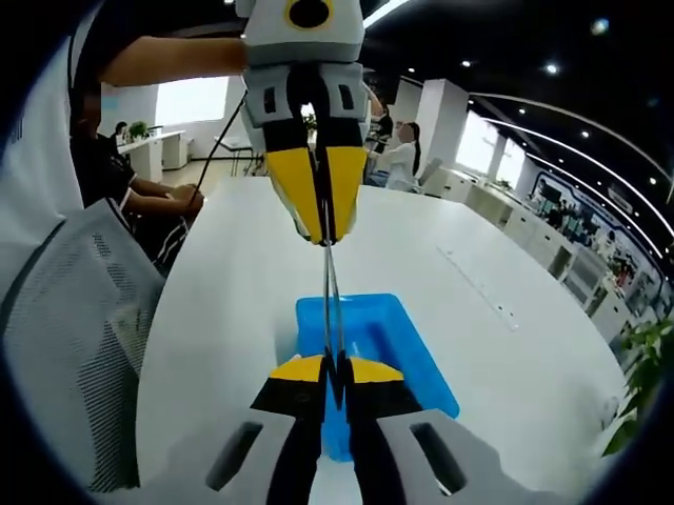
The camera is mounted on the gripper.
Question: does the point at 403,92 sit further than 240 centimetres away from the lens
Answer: yes

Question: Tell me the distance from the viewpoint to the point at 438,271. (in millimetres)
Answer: 436 millimetres

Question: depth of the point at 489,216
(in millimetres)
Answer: 2783 millimetres

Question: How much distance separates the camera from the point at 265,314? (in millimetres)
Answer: 268 millimetres

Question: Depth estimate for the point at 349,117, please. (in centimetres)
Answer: 10.7 centimetres

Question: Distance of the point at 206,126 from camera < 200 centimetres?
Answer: no

